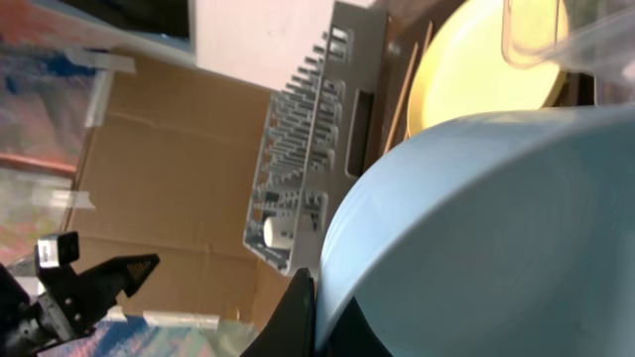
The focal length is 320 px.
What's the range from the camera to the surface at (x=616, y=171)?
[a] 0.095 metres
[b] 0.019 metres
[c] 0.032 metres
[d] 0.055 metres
a

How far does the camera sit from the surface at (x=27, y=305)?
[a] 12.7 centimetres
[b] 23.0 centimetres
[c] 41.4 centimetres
c

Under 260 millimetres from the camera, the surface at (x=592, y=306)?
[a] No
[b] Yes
b

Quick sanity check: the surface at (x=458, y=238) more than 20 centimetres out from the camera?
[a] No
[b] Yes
a

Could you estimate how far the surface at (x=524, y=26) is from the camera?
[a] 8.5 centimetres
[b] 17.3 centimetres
b

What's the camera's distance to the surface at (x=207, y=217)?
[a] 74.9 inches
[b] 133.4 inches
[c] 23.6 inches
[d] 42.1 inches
d

